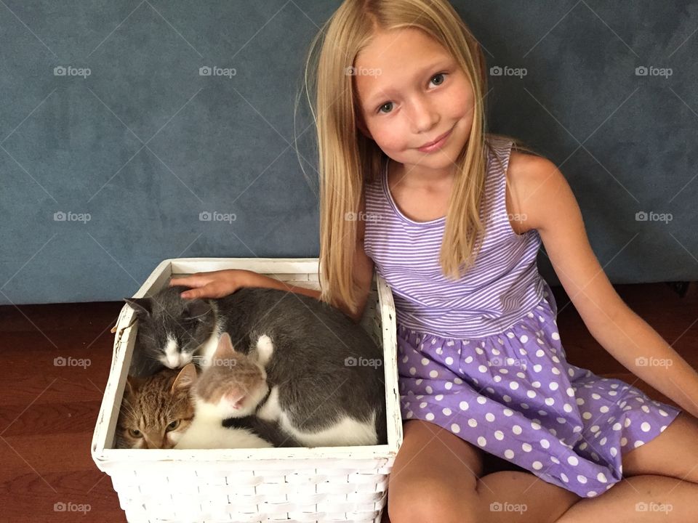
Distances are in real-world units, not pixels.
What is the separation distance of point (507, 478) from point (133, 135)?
928 mm

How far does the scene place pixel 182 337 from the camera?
1.00 meters

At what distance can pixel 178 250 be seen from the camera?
1.21 m

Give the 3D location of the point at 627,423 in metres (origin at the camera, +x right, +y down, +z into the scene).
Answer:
(0.46, 0.27, 0.89)

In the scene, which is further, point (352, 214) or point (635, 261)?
point (635, 261)

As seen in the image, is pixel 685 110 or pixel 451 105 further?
pixel 685 110

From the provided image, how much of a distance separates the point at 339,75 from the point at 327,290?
0.40m

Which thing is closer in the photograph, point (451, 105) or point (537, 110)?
point (451, 105)

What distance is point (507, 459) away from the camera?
87 cm

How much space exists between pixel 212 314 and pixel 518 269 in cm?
59

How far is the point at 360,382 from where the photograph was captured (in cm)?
92

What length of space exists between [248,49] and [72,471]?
0.89 meters

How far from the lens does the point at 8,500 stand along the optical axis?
40.5 inches

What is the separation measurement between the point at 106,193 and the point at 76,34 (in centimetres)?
31

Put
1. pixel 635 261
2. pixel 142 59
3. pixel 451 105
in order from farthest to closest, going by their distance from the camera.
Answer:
pixel 635 261, pixel 142 59, pixel 451 105

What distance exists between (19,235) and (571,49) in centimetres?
120

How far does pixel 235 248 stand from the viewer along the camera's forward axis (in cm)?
121

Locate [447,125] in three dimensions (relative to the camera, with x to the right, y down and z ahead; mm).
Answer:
(156, -216, 861)

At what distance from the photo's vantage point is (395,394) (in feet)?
2.85

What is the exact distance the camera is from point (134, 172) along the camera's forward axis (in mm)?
1114

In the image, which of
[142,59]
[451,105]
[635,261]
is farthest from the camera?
[635,261]

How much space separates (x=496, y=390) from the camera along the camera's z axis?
3.13 ft

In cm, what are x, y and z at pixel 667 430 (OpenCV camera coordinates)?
(51, 27, 88)
